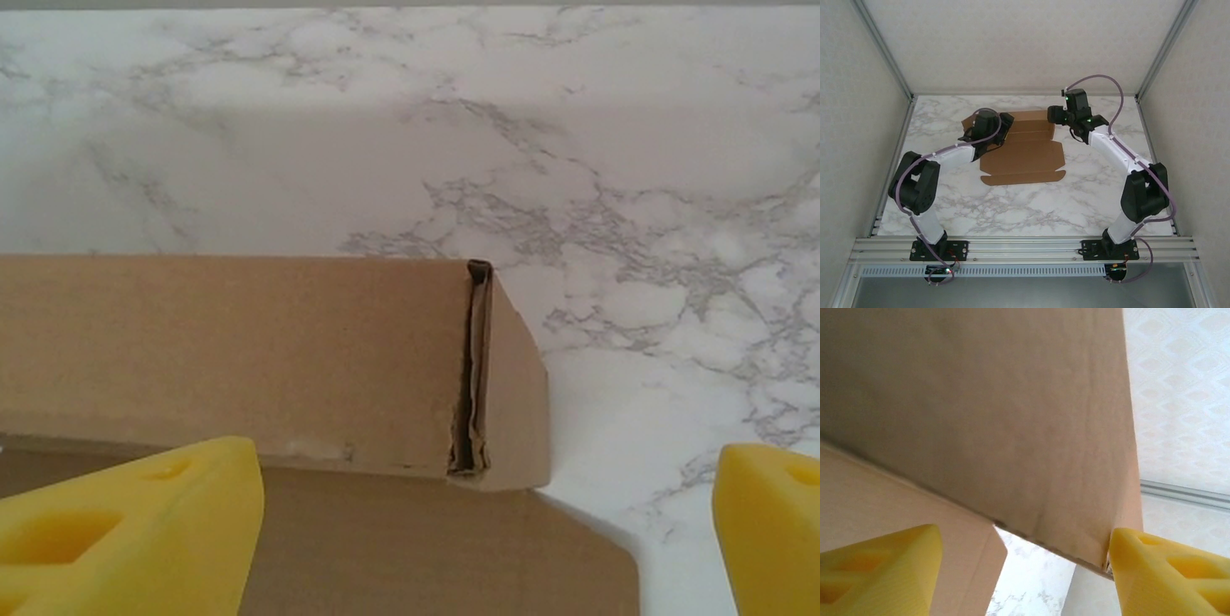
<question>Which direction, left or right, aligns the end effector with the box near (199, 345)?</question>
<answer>left</answer>
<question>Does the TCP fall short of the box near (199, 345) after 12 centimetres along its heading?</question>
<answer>no</answer>
